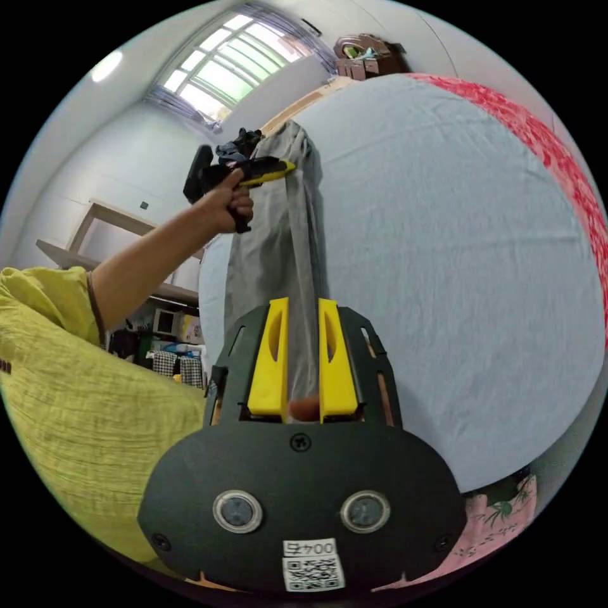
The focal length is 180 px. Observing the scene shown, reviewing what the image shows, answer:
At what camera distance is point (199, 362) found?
1.555 m

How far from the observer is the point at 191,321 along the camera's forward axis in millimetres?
1970

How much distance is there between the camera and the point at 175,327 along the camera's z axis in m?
1.917

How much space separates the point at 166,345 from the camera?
5.730ft

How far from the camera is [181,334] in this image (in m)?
1.864

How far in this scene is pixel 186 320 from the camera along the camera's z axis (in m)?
1.928
